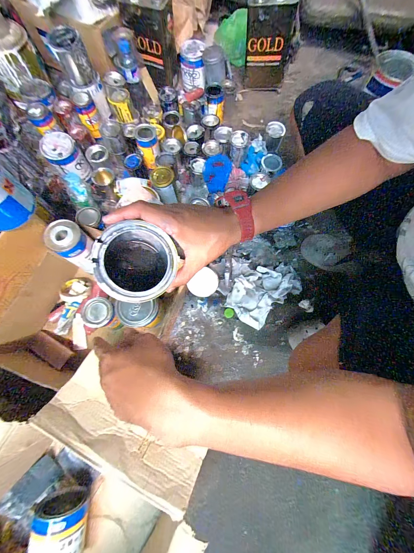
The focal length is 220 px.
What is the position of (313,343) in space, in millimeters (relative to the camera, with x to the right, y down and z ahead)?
(167, 106, 339)

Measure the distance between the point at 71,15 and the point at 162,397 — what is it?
1.150m

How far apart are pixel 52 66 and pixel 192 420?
4.413 ft

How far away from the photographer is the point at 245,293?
2.150 feet

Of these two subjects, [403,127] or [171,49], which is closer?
[403,127]

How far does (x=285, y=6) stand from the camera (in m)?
0.760

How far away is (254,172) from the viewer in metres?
0.788

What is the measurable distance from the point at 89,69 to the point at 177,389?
0.984 m

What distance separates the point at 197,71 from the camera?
2.725 ft

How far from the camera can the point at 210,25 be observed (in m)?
0.927

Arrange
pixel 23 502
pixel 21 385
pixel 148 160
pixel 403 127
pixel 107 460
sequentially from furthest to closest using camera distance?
pixel 148 160 → pixel 23 502 → pixel 21 385 → pixel 107 460 → pixel 403 127

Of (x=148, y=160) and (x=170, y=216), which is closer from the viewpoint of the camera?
(x=170, y=216)

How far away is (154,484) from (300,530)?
49.8cm

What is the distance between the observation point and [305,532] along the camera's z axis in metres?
0.573

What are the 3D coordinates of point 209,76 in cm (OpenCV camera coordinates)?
(1.1, -75.5, 81.4)

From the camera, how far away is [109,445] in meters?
0.417

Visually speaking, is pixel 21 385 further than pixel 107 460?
Yes

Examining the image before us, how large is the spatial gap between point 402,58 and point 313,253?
2.357ft

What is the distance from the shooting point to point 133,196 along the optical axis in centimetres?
61.7

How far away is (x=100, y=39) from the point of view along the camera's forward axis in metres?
0.739

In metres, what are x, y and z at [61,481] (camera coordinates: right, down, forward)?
(-0.367, 0.515, 0.544)

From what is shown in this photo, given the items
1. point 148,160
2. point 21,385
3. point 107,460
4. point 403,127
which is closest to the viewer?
point 403,127

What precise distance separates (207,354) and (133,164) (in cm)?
68.0
